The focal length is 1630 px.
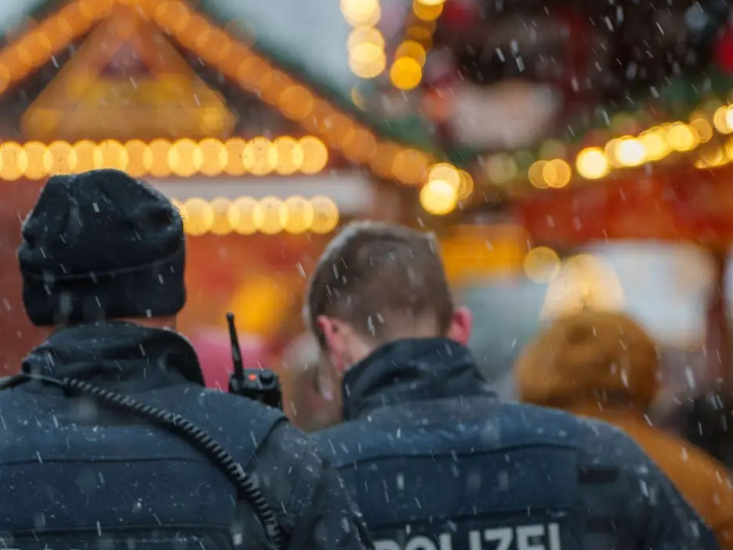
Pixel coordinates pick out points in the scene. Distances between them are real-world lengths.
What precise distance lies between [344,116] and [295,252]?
1.15 meters

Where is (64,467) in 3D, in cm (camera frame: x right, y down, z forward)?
(-46, 30, 249)

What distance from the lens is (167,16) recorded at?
1219cm

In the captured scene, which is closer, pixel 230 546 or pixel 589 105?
pixel 230 546

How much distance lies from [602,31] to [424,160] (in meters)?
1.73

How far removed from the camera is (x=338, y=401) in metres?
3.48

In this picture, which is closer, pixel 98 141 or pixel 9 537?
pixel 9 537

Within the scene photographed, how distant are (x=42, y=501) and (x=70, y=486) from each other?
0.16 feet

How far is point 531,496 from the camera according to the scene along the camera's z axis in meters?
3.16

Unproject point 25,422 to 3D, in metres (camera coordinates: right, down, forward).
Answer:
(-0.53, 0.23, 2.53)

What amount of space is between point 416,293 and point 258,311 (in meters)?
9.17

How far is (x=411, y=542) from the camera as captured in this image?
3141 millimetres

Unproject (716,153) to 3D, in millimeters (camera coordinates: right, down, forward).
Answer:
(1879, -656, 8912)

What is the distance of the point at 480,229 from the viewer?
67.7 feet

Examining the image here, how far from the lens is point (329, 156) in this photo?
1260cm

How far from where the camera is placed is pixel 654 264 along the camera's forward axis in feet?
167

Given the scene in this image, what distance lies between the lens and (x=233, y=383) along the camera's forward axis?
2.75 meters

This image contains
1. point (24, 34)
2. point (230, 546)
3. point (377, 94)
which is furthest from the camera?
point (377, 94)

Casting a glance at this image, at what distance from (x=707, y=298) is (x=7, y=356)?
6.93 m

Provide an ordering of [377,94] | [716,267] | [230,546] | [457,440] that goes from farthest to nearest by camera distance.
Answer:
1. [377,94]
2. [716,267]
3. [457,440]
4. [230,546]

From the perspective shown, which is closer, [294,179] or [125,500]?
[125,500]

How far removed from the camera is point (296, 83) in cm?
1242

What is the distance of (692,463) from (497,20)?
9984 millimetres
